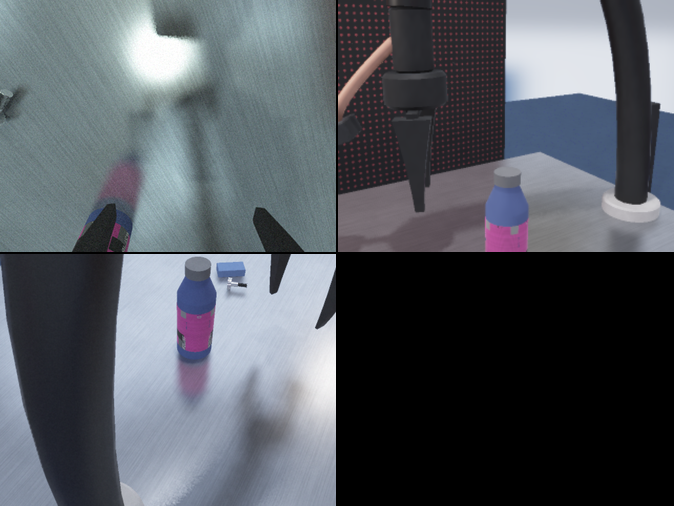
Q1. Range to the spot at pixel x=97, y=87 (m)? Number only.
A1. 0.15

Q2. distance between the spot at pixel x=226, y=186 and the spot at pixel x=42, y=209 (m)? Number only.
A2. 0.19

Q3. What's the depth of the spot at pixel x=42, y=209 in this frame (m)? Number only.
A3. 0.21

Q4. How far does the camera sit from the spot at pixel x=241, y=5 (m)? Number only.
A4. 0.13

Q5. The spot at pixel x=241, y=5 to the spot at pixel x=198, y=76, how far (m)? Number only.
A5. 0.05

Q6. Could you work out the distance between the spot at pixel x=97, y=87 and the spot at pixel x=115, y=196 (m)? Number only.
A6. 0.11

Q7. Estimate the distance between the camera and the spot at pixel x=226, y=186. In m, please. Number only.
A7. 0.19

